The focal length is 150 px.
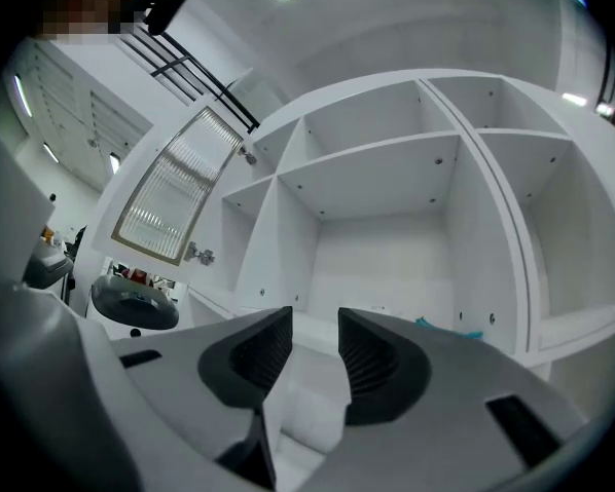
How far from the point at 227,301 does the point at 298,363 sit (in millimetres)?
292

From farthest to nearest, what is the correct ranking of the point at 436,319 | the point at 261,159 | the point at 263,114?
the point at 263,114, the point at 261,159, the point at 436,319

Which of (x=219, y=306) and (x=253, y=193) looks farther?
(x=253, y=193)

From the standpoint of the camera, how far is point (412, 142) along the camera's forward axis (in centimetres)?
20.3

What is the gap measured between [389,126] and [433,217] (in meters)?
0.360

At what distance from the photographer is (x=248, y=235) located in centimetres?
62.8

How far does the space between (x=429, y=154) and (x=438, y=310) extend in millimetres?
335

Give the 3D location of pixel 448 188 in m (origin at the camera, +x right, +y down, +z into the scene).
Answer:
(0.323, -0.127, 0.265)

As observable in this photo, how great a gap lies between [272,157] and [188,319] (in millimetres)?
764

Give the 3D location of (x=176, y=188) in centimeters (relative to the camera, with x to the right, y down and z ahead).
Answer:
(-41.4, -17.4, 38.7)

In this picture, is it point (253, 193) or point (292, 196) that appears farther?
point (253, 193)

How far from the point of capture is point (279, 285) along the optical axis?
36.7 cm

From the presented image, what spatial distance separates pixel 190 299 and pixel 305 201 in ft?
1.553

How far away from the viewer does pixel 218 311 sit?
0.962ft

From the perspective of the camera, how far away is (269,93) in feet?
8.979

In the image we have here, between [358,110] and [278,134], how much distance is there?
0.343 m

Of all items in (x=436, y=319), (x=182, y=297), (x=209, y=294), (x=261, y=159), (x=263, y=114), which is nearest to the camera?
(x=436, y=319)

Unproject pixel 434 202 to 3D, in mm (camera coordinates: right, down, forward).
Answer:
(328, -108, 323)

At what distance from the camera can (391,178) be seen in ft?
0.965

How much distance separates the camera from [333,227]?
515 millimetres

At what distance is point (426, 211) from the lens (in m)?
0.364

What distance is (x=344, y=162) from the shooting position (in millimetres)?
288

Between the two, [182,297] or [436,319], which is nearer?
[436,319]
